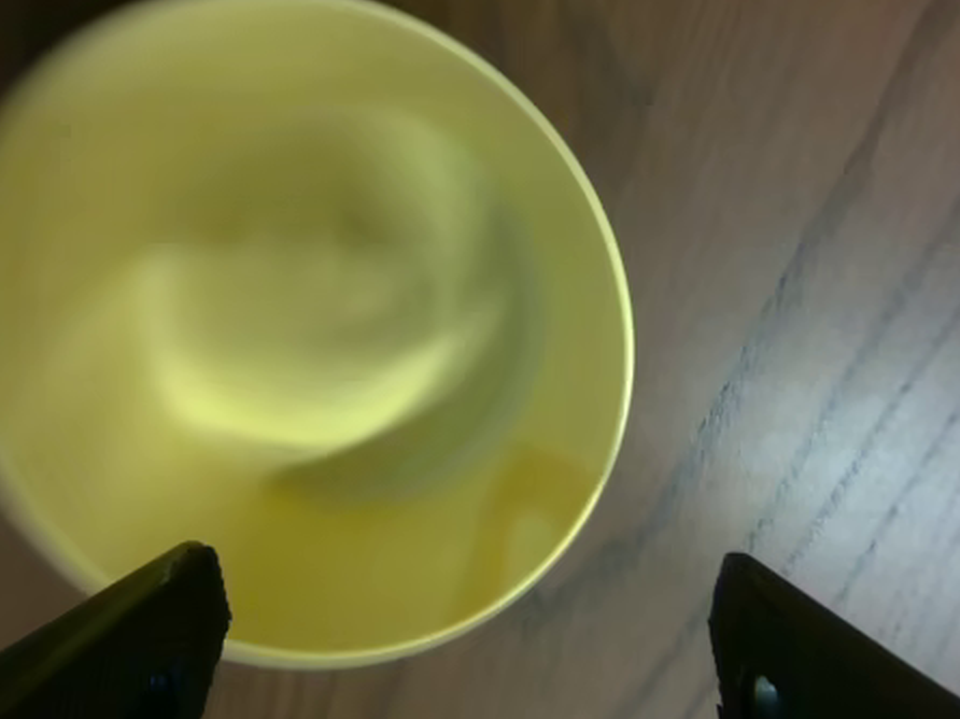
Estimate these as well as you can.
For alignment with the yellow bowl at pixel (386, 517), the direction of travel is left.
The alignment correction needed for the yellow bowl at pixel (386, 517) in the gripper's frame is 0.7 inches to the left and 1.3 inches down.
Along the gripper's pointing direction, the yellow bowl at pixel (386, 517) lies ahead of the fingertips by 2.4 inches.
